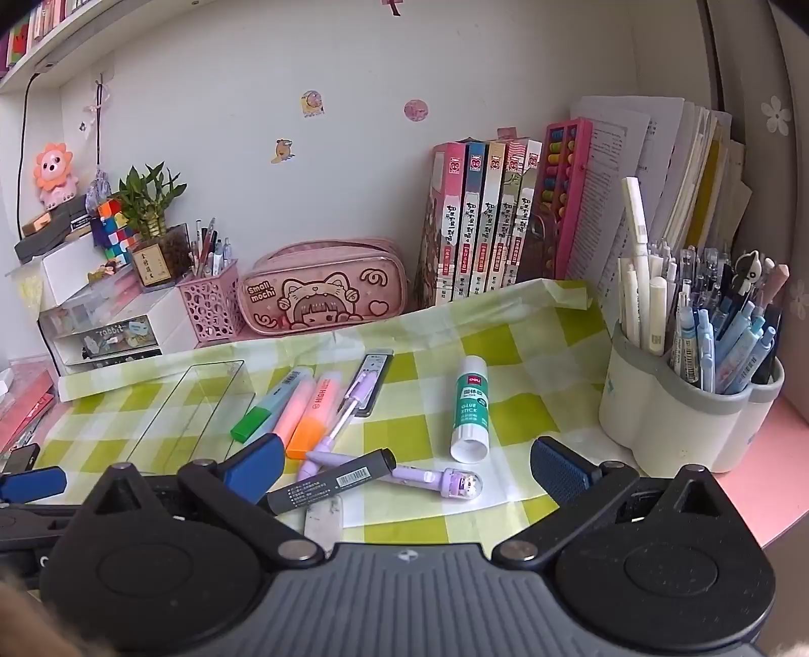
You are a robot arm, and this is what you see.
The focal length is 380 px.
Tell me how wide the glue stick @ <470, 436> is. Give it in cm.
2.6
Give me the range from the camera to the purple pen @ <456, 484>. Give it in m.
0.246
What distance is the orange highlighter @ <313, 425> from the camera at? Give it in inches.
12.5
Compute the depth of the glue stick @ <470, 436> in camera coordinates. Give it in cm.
27.0
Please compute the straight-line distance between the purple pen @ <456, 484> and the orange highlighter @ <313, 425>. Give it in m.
0.139
